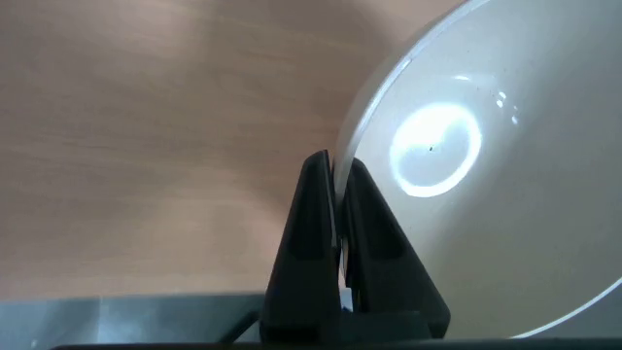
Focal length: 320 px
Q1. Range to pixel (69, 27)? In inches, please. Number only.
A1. 5

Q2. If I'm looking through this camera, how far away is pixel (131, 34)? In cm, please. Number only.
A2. 13

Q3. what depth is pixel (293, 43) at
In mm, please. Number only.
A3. 159

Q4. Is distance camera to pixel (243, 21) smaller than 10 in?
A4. yep

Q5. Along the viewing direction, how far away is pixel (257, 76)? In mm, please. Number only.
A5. 150

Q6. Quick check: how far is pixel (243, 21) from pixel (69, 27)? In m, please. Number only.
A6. 0.07

